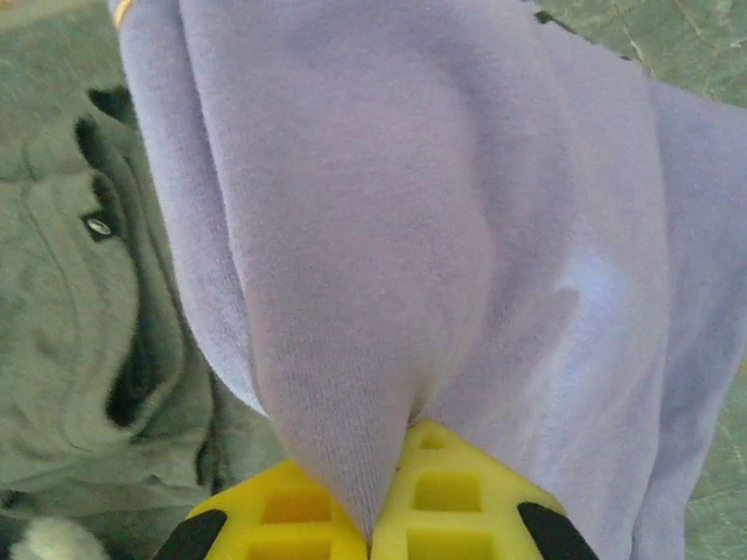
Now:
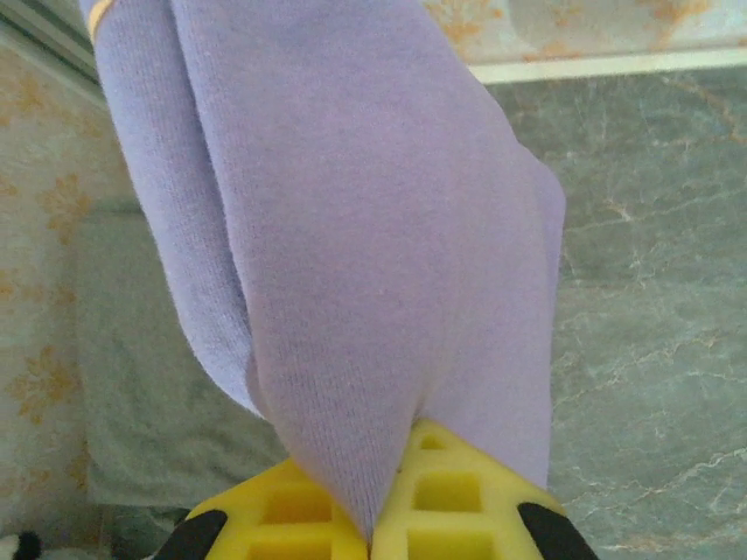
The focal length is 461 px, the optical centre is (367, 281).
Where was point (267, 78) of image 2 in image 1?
moved
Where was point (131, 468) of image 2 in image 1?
out of view
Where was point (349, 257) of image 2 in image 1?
moved
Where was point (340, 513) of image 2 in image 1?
on the gripper
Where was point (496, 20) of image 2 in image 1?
out of view
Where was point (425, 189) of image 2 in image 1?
moved
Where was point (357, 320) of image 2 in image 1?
moved
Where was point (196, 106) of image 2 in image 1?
moved
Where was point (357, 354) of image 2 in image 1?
moved
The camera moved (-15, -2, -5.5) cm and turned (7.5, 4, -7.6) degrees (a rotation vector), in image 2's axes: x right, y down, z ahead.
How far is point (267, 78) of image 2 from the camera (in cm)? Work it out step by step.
In image 1: it moved, so can't triangulate
Estimated depth ≈ 7.8 cm
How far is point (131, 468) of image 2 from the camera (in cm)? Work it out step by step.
In image 1: out of view, so can't triangulate
Estimated depth ≈ 32.0 cm
